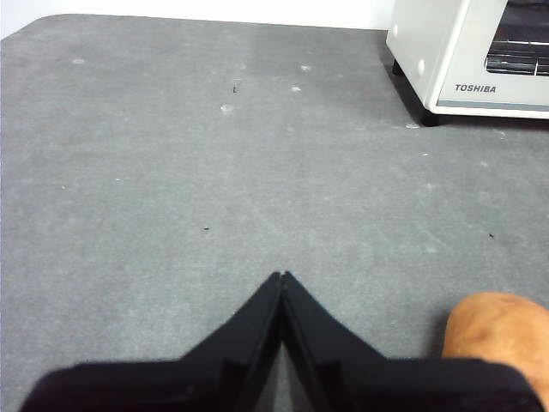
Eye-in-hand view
how far to strafe and how far to raise or lower to aim at the oven @ (467, 51)
A: 17.2 cm to the right, 7.8 cm up B: 17.2 cm to the left, 7.8 cm down C: 17.2 cm to the right, 7.8 cm down D: 17.2 cm to the left, 7.8 cm up
A
How far must you still advance to be level with the oven @ (467, 51)?
A: 28.4 cm B: 47.6 cm
A
